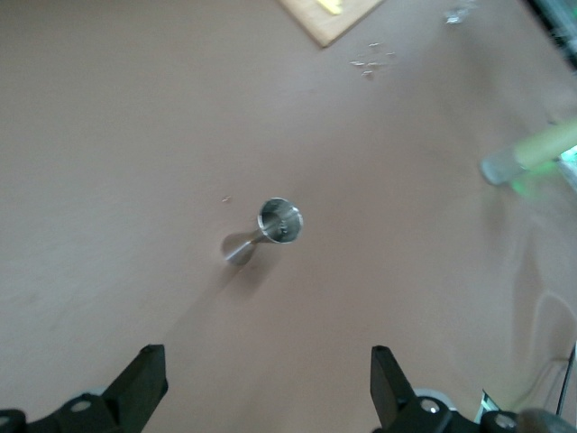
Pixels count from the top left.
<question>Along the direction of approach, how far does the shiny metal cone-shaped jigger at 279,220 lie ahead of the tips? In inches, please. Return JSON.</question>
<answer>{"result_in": 7.9}</answer>
